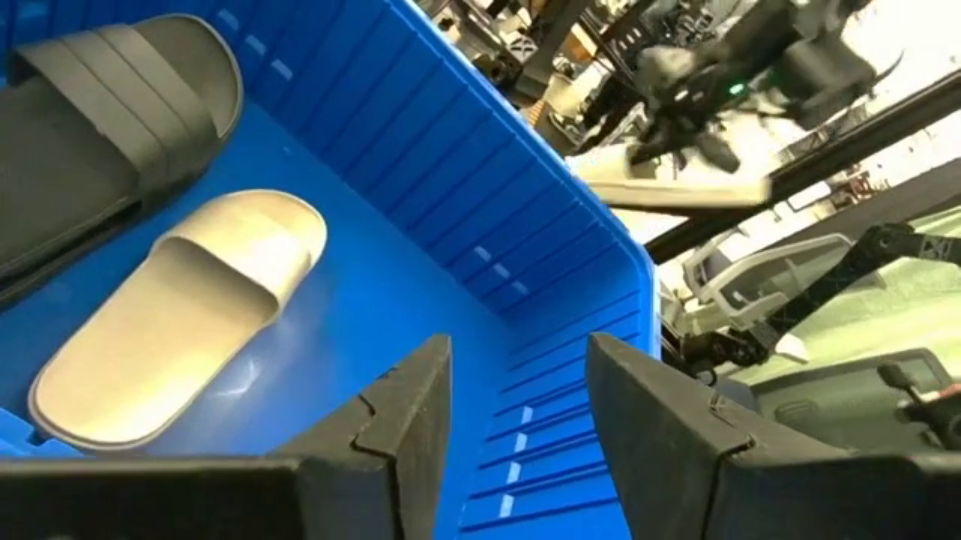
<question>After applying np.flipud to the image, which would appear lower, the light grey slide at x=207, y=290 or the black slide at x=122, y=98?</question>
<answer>the black slide</answer>
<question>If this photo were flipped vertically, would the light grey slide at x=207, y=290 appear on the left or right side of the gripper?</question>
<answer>left</answer>
